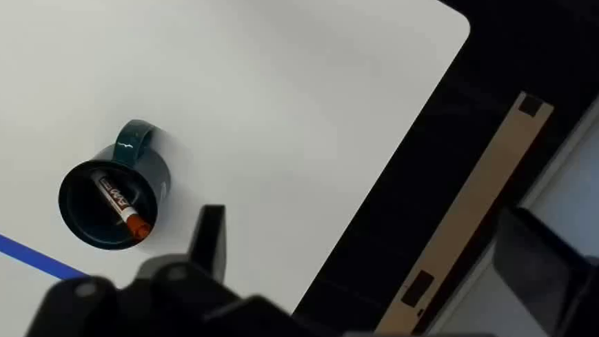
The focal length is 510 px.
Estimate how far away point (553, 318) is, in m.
0.13
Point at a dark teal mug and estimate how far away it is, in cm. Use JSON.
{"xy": [129, 162], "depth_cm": 52.3}
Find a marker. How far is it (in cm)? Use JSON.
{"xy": [138, 227], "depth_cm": 52.3}
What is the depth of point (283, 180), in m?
0.61
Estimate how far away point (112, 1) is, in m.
0.55
